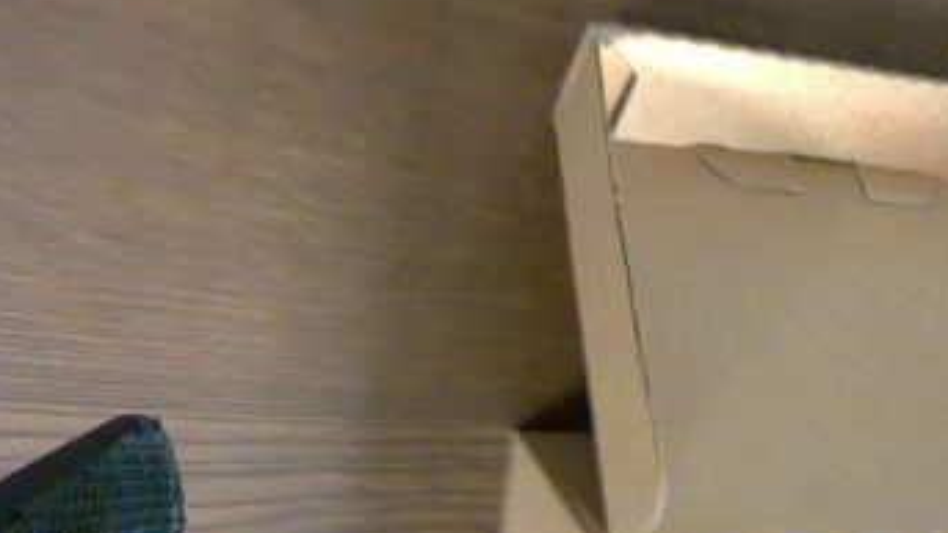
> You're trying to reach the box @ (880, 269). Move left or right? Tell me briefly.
Hmm, right.
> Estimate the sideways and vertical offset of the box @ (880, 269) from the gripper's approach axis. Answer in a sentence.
Shift 3.5 in to the right and 3.6 in down.
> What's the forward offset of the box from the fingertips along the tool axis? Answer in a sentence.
The box is 6.8 in ahead.
